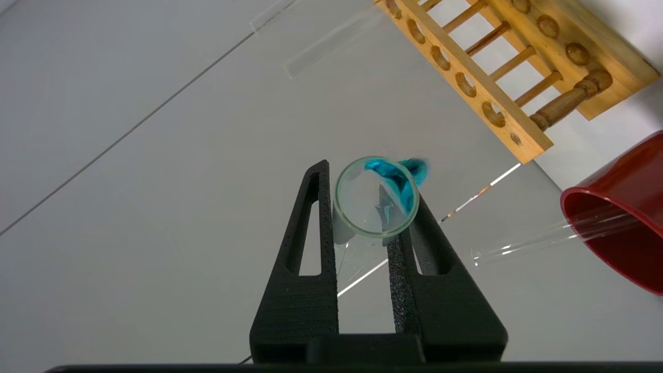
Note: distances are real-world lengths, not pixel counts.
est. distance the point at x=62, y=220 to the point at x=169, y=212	19 centimeters
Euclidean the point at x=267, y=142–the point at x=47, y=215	40 centimeters
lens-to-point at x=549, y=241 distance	40 centimeters
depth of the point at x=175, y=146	53 centimeters
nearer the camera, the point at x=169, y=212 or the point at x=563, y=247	The point at x=563, y=247
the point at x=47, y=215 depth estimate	55 centimeters
